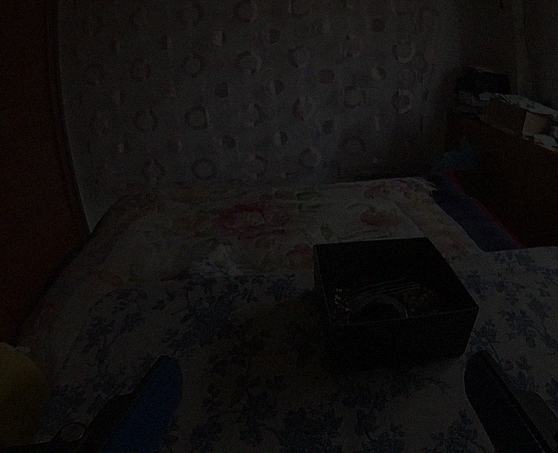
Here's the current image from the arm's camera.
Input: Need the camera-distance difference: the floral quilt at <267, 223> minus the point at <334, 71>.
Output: around -29.6 inches
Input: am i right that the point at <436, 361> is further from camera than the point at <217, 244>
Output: no
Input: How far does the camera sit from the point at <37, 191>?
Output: around 37.6 inches
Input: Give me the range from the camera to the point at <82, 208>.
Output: around 49.8 inches
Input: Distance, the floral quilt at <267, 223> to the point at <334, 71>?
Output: around 49.2 inches
